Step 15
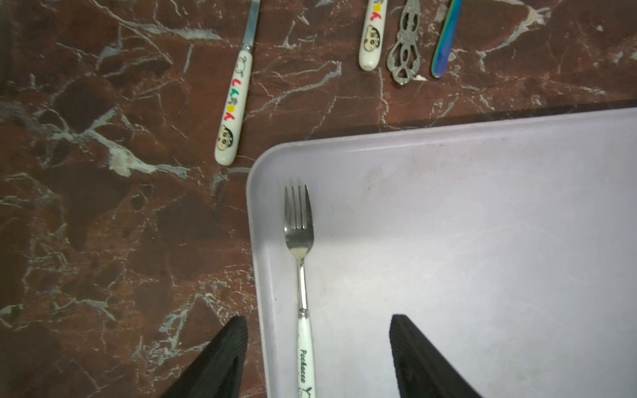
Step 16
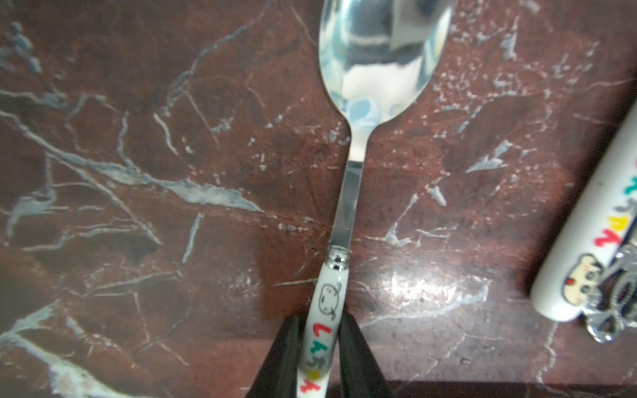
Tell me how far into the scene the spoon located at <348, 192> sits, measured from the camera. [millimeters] 82 mm
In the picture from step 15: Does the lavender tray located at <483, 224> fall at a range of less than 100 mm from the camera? No
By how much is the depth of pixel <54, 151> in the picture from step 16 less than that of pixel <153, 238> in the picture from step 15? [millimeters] 105 mm
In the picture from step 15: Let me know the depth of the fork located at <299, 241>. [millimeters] 182 mm
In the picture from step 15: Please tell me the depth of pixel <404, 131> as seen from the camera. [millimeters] 167 mm
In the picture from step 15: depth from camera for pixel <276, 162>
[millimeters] 176 mm
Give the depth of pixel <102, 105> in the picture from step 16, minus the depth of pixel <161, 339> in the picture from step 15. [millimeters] -113 mm
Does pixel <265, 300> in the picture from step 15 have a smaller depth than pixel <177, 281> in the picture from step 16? No
